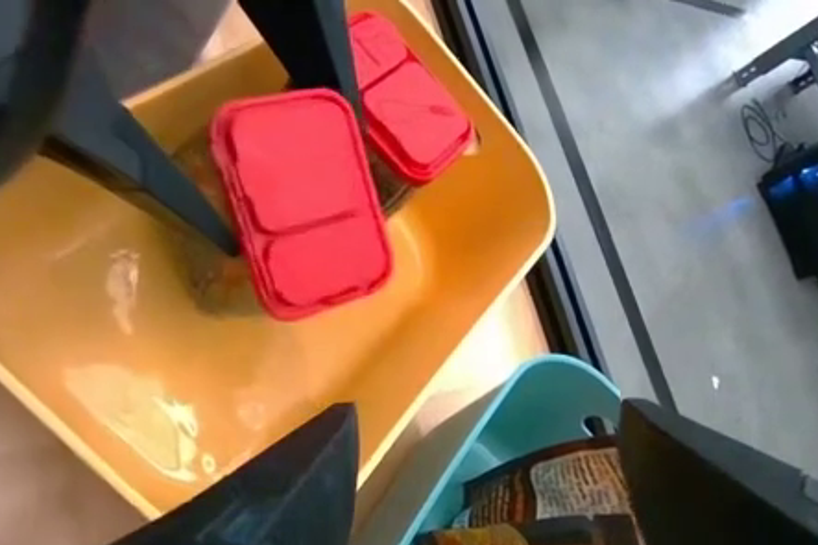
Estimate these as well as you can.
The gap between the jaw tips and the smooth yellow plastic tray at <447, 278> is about 199 millimetres.
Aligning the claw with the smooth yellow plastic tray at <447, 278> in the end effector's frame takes 2 millimetres to the left and 26 millimetres down.
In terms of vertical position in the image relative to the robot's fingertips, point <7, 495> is further down.
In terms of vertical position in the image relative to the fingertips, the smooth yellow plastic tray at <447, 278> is further up.
